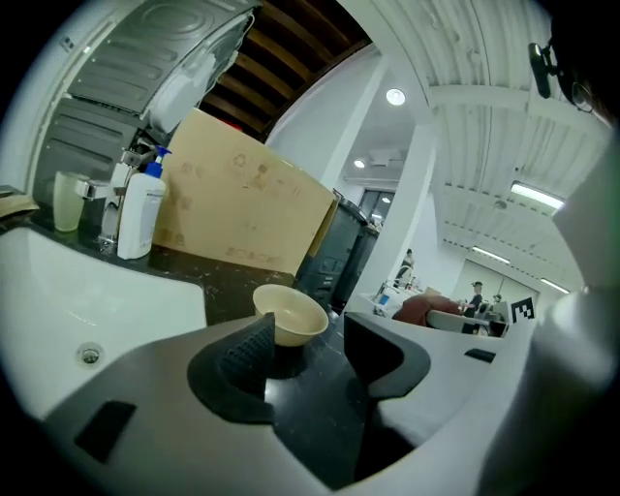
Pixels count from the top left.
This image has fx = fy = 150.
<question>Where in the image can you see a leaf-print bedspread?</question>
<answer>not in view</answer>
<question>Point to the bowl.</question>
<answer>(296, 313)</answer>
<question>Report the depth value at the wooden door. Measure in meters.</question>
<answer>not visible</answer>
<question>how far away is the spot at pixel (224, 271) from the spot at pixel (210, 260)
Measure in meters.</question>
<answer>0.061</answer>
